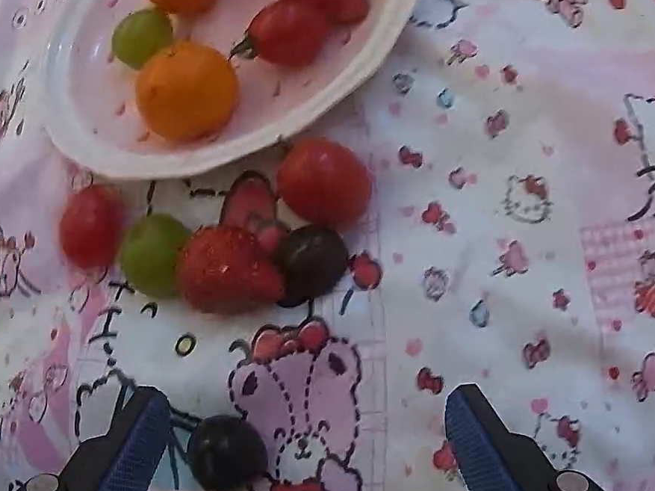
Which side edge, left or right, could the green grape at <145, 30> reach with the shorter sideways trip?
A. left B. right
A.
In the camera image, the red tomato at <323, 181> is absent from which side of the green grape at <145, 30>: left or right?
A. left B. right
A.
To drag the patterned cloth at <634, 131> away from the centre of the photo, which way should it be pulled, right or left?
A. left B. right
B.
